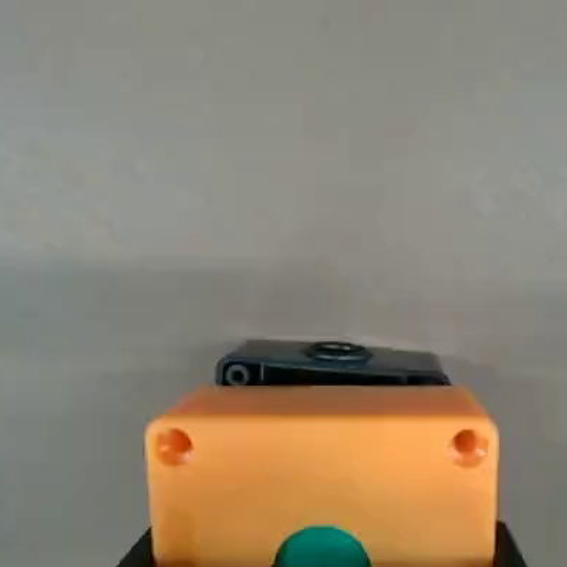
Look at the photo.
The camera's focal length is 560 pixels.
How much space is there between your fingertips and the orange button box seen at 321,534 in mm?
33 millimeters
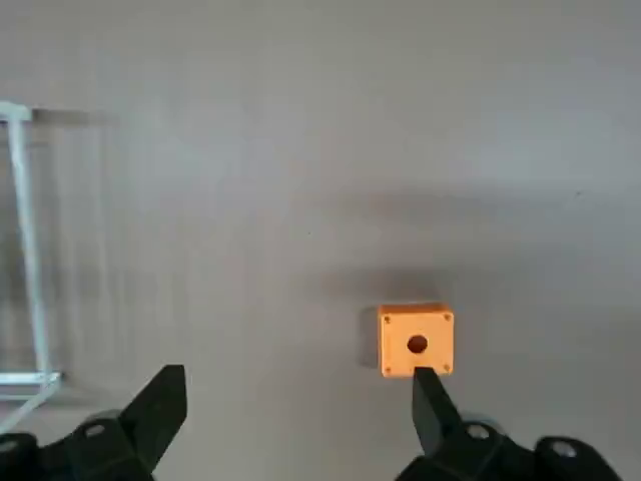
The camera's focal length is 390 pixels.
How much space is there between your fingertips and the orange button box seen at 417,343 in mm?
290 millimeters
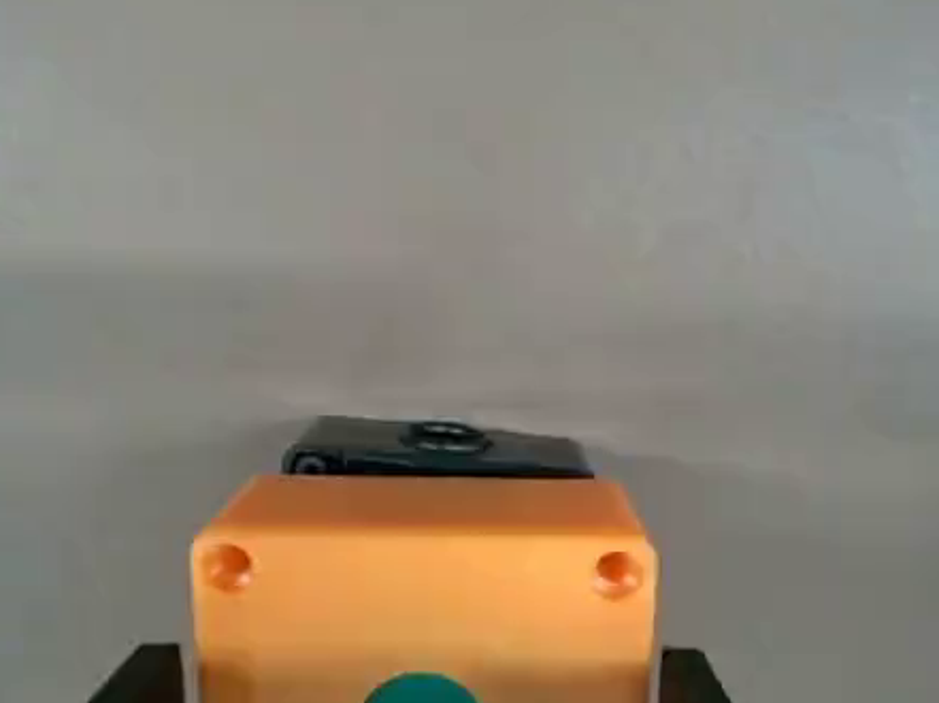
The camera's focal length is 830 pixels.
How much space is there between your fingertips and the orange button box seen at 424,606 in mm?
26 millimeters
